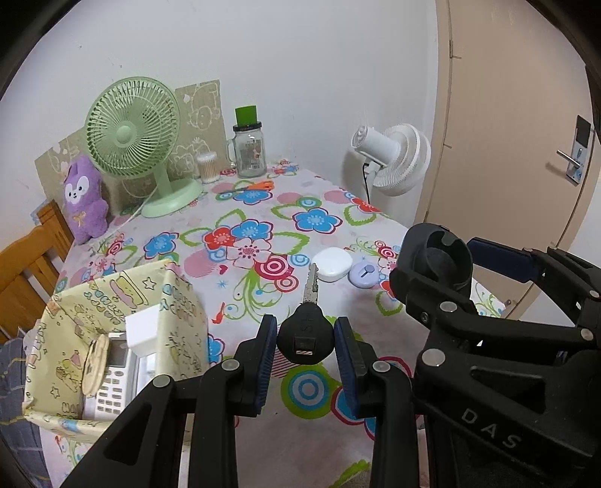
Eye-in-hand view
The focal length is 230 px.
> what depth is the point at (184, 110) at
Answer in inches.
It's 18.4 inches away.
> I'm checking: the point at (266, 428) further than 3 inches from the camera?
Yes
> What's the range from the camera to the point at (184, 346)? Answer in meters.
0.155 meters, roughly.
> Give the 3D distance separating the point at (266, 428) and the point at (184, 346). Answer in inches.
roughly 4.0 inches
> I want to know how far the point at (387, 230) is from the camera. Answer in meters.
I'd say 0.374 meters.
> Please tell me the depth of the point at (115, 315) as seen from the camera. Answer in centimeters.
Roughly 19.2 centimeters from the viewpoint.
